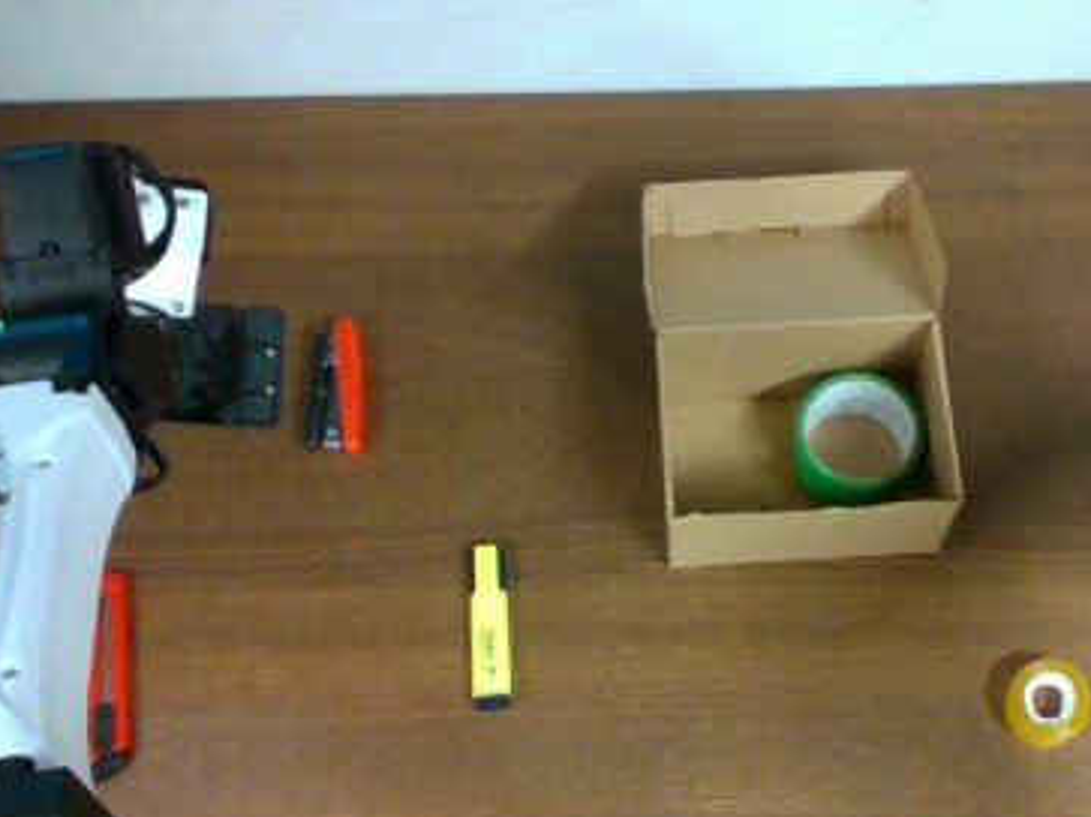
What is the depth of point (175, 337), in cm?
69.2
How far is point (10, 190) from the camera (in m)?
0.601
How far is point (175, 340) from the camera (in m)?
0.687
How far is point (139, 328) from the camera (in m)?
0.586
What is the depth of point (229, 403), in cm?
74.6
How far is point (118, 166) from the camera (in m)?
0.635
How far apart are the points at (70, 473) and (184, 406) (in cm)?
22.9
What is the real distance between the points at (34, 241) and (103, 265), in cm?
3.1
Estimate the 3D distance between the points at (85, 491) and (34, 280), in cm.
13.5
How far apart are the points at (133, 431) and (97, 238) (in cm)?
10.3
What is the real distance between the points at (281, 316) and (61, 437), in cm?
26.1
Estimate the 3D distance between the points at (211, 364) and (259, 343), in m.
0.037
